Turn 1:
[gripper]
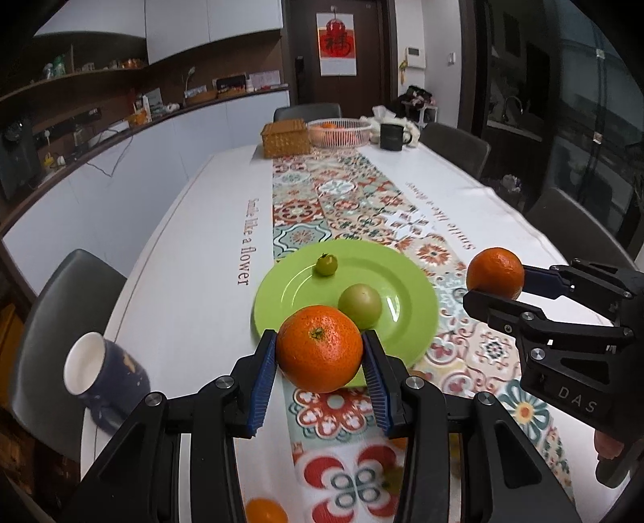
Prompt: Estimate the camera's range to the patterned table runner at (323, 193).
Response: 0.531 m.

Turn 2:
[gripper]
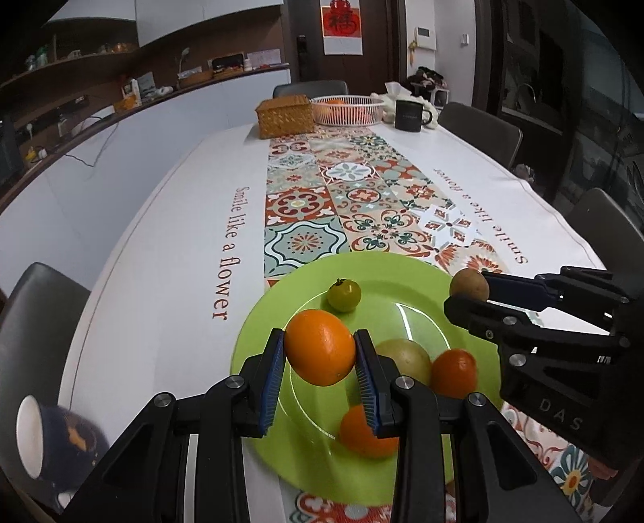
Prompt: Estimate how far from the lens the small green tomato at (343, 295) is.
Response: 0.202 m.

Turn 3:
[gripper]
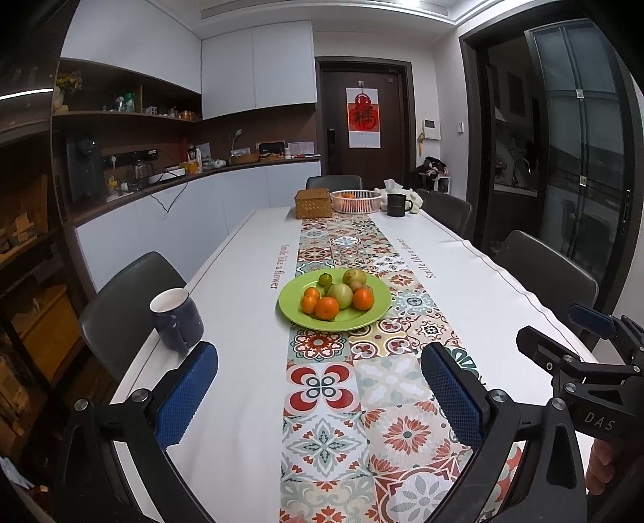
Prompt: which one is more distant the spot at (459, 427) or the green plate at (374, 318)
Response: The green plate at (374, 318).

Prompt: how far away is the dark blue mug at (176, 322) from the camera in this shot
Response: 0.346 m.

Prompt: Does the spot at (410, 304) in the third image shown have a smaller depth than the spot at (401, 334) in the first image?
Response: No.

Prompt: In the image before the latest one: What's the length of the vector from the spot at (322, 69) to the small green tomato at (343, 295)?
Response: 2.177 m.

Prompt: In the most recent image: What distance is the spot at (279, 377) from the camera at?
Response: 0.331 m.

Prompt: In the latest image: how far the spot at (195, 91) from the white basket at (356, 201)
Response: 1.768 m.

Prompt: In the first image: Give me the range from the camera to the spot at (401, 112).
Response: 1.778 m.

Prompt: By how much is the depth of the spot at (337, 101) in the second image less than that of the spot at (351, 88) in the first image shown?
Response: 1.089 m.

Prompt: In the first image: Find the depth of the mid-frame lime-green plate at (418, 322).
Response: 0.259 m.

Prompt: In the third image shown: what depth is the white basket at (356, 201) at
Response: 1.063 m.

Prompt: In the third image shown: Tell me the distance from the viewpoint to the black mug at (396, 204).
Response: 1.020 m.

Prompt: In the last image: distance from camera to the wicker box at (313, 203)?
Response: 1.039 m.

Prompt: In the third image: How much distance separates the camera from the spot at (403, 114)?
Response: 2.078 m.

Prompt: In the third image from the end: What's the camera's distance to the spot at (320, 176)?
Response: 0.607 m.

